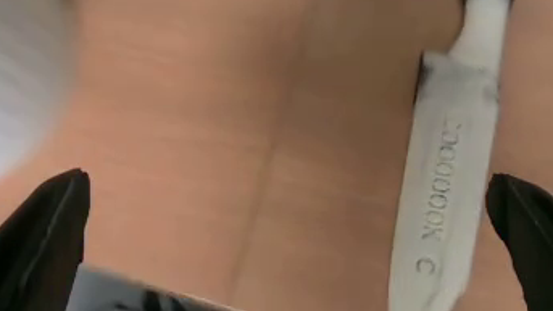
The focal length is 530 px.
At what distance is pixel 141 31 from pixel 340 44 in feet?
0.446

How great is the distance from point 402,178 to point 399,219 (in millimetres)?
27

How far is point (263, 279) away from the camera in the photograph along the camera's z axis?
0.304 metres

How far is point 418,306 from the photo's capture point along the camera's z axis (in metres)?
0.281

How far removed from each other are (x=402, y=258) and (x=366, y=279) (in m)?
0.024

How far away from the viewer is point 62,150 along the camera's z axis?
13.55 inches

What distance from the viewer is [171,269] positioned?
31.2cm

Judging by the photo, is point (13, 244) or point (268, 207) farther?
point (268, 207)

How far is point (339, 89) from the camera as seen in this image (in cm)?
33.4

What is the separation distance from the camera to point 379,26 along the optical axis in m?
0.344

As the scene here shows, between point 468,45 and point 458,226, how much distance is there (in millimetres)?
106

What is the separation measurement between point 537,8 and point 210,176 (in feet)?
0.734

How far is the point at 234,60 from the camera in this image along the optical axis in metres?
0.349

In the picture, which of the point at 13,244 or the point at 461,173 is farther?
the point at 461,173

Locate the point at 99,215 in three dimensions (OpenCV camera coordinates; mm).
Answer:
(-112, 38, 327)

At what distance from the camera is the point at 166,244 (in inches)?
12.48

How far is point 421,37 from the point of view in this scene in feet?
1.108

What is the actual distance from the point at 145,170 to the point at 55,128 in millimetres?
72

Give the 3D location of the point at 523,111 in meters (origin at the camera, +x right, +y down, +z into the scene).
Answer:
(0.143, -0.025, 0.314)

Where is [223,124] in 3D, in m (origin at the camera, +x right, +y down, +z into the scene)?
(-0.034, -0.019, 0.336)

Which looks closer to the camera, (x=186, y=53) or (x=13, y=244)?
(x=13, y=244)
